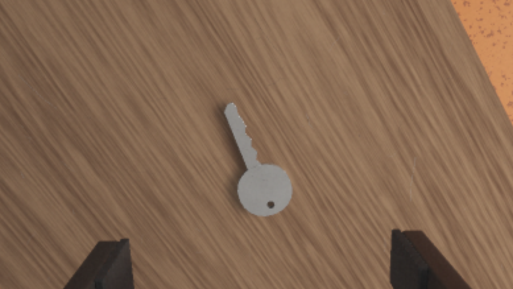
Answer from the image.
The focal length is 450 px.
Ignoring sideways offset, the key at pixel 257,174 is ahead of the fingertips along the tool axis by 4 inches.
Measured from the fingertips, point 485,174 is 6 inches away.
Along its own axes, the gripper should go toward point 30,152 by 4 inches left and 0 inches up.
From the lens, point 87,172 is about 9 inches away.
